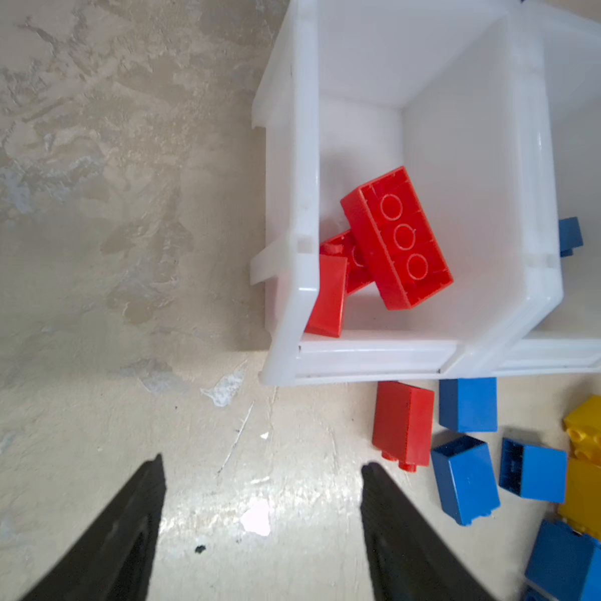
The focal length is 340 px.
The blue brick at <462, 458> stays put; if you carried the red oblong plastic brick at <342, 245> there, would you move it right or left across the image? right
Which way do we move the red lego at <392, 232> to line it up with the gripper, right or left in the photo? left
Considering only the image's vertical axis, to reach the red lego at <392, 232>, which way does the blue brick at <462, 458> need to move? up
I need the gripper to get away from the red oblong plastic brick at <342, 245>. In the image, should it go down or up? down
